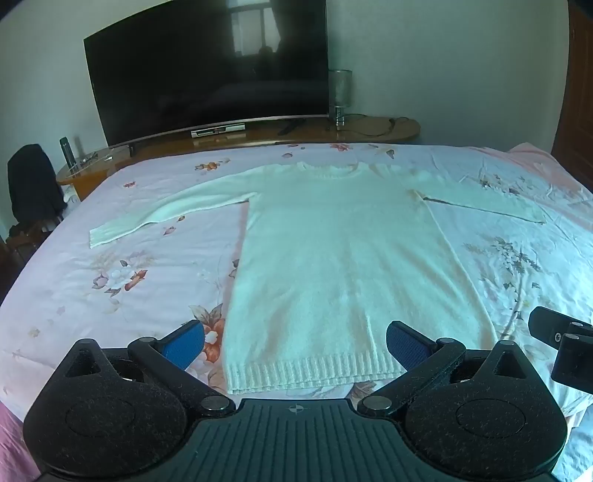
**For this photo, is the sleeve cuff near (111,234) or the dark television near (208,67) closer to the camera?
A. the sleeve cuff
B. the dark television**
A

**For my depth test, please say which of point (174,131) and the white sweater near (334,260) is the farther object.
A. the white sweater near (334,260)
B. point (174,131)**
B

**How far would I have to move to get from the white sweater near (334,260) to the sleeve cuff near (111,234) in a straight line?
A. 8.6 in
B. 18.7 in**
B

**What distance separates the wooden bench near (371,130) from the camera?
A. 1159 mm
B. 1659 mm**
A

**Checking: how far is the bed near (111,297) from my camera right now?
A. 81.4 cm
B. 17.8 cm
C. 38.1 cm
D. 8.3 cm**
C

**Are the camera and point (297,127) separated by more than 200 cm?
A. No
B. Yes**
A

